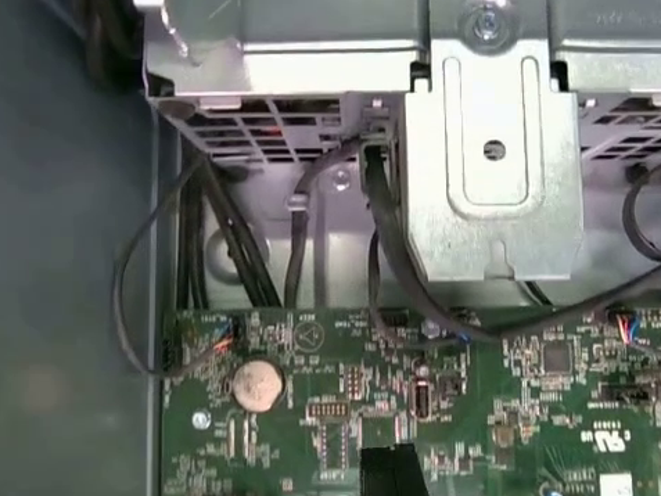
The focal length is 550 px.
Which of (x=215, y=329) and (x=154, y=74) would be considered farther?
(x=215, y=329)

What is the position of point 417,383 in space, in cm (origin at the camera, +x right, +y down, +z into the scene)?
(3.4, 5.2, 21.2)

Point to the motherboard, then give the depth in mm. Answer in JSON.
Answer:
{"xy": [500, 390], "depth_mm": 223}

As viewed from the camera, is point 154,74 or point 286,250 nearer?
point 154,74

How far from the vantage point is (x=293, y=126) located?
18.9 centimetres

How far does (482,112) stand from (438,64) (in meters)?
0.02

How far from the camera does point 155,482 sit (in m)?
0.22

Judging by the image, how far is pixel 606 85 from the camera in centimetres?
15.0

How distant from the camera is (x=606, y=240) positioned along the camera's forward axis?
238 millimetres

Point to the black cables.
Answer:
(239, 238)

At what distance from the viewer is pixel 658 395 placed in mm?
218

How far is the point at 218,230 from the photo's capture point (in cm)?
24.9

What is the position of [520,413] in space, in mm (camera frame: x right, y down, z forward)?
(78, 68, 222)

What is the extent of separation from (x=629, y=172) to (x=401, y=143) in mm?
143

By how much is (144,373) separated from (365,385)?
0.279ft

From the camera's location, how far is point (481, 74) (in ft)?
0.50

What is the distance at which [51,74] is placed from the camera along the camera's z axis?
6.17 inches

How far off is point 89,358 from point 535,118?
0.15m

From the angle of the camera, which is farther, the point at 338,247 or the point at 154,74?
the point at 338,247

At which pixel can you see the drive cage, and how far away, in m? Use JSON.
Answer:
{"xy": [494, 140], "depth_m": 0.150}
